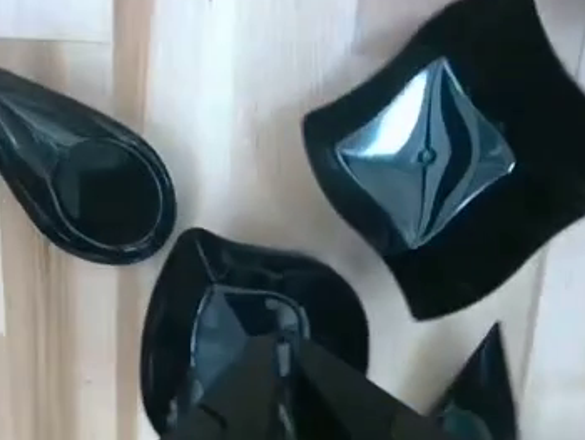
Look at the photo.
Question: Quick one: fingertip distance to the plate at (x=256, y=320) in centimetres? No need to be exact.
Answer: Looks like 8 centimetres.

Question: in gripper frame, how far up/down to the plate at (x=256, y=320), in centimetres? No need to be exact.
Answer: You'd move 3 centimetres down.

